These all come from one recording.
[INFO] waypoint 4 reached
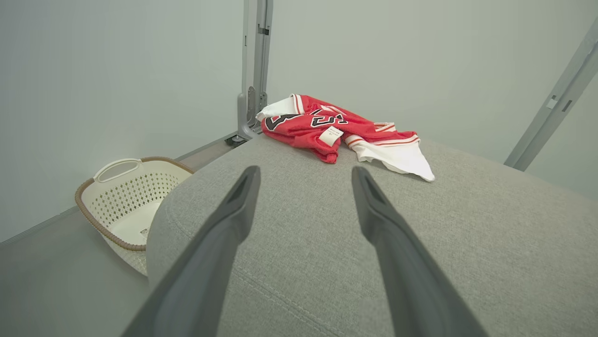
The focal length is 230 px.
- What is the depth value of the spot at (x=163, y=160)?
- 60cm
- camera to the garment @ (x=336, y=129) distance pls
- 37cm
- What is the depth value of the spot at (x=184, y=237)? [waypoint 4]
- 23cm
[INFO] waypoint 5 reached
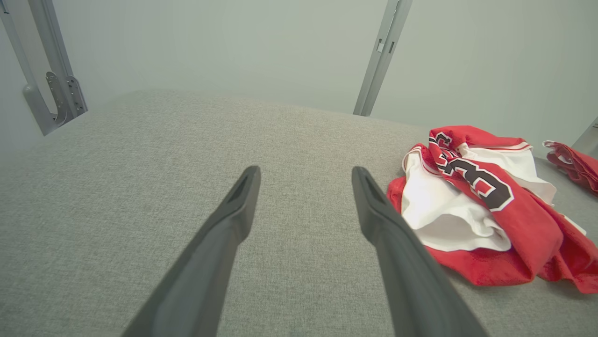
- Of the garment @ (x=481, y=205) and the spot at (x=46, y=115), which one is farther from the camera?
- The spot at (x=46, y=115)
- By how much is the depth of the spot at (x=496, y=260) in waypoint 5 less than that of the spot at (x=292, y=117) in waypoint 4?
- 19cm
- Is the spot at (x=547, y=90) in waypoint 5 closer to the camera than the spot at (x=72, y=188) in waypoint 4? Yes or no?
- No
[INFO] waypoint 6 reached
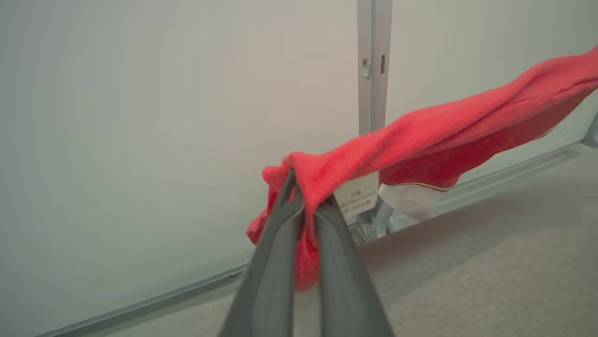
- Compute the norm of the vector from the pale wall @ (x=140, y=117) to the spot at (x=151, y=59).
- 8cm
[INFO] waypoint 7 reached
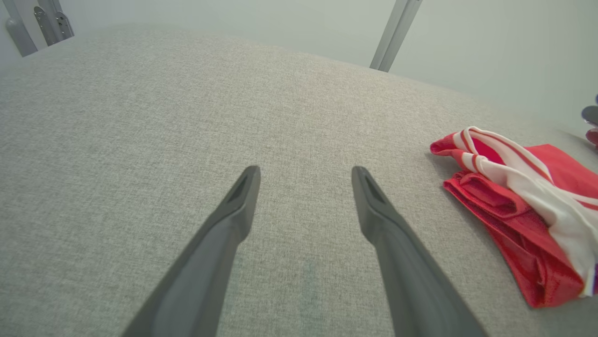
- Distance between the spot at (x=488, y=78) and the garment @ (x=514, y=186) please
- 82cm
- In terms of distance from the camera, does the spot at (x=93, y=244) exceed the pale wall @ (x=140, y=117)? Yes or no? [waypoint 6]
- Yes
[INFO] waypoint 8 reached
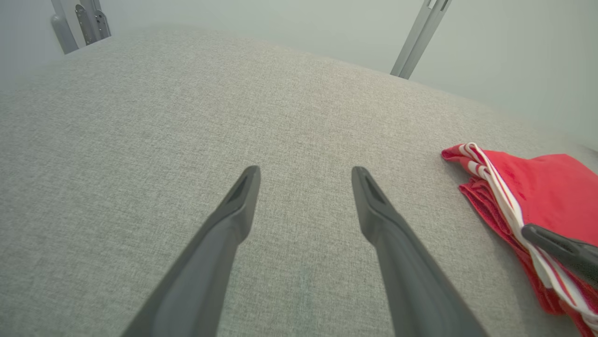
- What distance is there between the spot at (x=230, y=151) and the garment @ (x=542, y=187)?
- 28cm
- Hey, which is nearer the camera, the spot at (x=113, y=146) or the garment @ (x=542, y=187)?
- The spot at (x=113, y=146)
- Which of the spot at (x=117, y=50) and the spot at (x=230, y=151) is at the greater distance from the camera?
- The spot at (x=117, y=50)
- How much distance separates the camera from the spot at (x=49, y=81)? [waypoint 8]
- 21cm
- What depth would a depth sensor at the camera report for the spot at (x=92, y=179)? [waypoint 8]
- 15cm
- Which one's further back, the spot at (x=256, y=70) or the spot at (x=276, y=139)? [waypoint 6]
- The spot at (x=276, y=139)
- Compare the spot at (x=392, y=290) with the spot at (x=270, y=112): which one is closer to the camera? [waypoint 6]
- The spot at (x=392, y=290)
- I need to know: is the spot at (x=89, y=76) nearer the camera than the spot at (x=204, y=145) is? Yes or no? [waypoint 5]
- No
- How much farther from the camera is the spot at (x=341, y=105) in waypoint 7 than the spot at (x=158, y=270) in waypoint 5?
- 10cm
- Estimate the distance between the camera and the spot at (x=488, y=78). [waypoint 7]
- 75cm
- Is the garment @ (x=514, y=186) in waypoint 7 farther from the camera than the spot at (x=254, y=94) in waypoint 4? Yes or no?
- No
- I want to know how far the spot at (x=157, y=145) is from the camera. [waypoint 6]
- 33cm
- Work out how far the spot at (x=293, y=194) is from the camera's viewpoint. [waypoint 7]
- 17cm
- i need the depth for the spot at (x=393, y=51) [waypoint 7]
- 69cm
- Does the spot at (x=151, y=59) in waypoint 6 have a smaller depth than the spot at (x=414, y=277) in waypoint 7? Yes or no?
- No
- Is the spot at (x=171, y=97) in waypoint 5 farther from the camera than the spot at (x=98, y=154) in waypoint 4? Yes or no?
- No
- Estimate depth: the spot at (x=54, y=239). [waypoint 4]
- 45cm
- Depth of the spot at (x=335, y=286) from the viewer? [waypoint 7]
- 14cm
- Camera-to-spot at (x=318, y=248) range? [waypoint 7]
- 15cm
